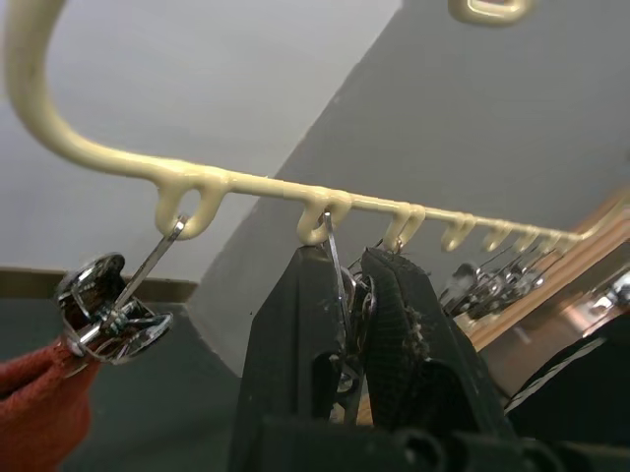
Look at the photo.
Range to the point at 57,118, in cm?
around 7.7 cm
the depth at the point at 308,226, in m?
around 0.099 m
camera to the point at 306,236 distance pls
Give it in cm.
around 10.0 cm
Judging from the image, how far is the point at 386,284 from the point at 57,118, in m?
around 0.075 m
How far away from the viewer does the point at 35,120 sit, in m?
around 0.075 m
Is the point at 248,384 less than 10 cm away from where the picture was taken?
yes
